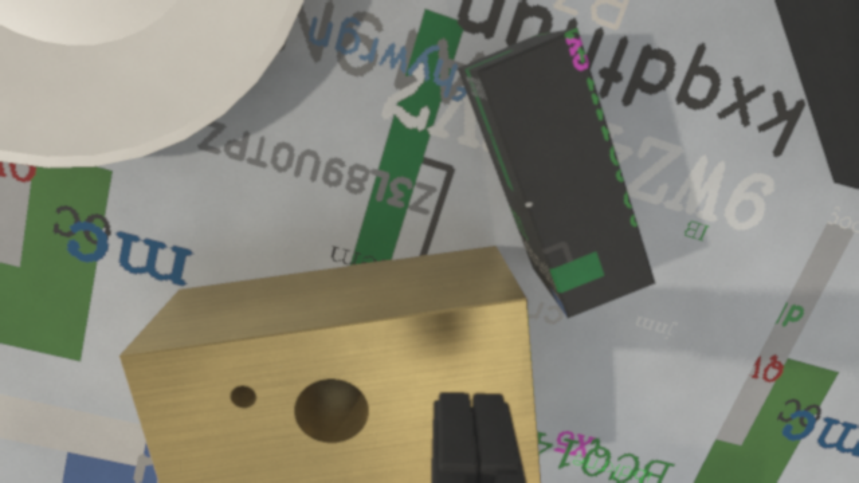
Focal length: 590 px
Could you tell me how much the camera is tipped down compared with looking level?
72°
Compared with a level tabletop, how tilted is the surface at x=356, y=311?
90°
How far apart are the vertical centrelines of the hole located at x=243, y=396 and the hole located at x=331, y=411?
2.4 centimeters
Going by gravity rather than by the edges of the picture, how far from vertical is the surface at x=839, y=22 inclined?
0°
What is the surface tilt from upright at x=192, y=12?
62°
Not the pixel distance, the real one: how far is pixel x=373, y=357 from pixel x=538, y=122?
7.6 centimeters
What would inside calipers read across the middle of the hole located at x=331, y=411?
2.1 centimeters
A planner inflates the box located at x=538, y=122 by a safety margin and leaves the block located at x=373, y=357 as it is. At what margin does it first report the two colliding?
0.9 centimeters
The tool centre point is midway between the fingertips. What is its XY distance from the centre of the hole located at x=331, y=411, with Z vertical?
3.6 centimeters
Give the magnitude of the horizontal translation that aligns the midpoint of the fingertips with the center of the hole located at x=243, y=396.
5.8 centimeters
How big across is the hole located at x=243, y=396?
0.7 centimeters
